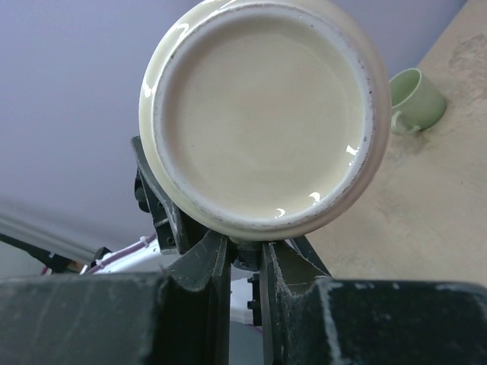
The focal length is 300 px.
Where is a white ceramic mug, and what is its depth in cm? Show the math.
Position in the image: (264, 108)
Opposite edges: (139, 120), (389, 120)
Apparent span = 389 − 139 = 250 px
Actual span ≈ 8.3 cm
Distance from the camera = focal length × actual span / apparent span = 300 × 8.3 / 250 = 10.0 cm
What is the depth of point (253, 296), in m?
0.50
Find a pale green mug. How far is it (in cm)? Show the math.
Position in the image: (418, 102)
Opposite edges: (417, 68), (419, 130)
Apparent span = √((419 − 417)² + (130 − 68)²) = 62 px
Actual span ≈ 11.1 cm
Distance from the camera = focal length × actual span / apparent span = 300 × 11.1 / 62 = 53.7 cm
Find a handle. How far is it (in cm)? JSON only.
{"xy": [403, 129], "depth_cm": 55.7}
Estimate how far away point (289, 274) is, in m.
0.08
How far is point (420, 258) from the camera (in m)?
0.46
